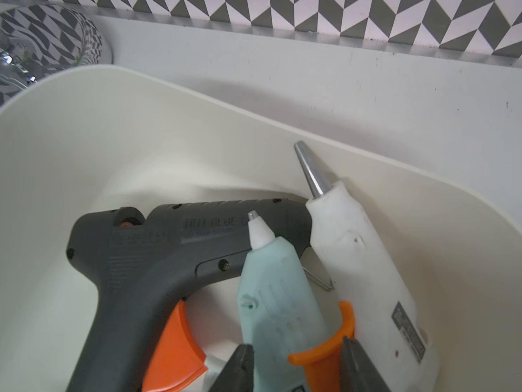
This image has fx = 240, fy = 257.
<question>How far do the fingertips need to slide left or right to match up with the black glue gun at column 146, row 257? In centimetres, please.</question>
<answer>6.8 cm to the left</answer>
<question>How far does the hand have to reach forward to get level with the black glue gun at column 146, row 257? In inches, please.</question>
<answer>1.4 in</answer>
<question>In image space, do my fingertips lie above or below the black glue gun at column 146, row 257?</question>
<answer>below</answer>
